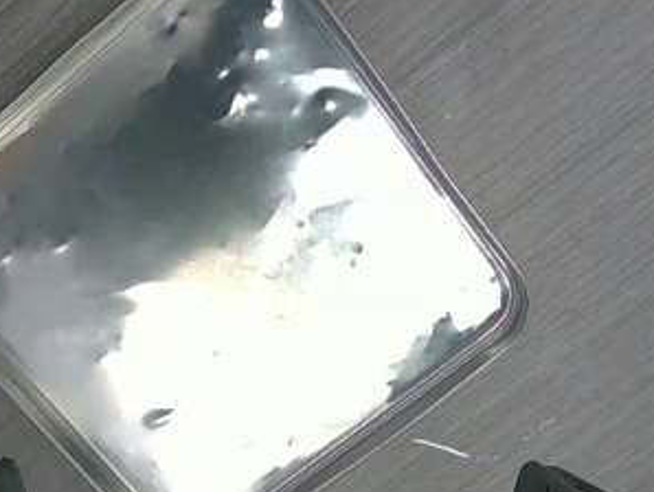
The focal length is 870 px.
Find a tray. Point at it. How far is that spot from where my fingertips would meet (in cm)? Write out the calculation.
Where the fingertips would meet: at (265, 475), depth ≈ 14.9 cm
Tray: at (203, 249), depth ≈ 33.3 cm
Ahead = object depth - fingertip depth = 33.3 - 14.9 = 18.4 cm
Right of the fingertips ≈ -2.8 cm
Down from the fingertips ≈ -6.4 cm
Distance = √(ahead² + right² + down²) = √(18.4² + (-2.8)² + (-6.4)²) = 19.7 cm
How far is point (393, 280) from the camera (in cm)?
33.4
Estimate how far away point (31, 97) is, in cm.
31.8
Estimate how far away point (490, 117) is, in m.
0.317
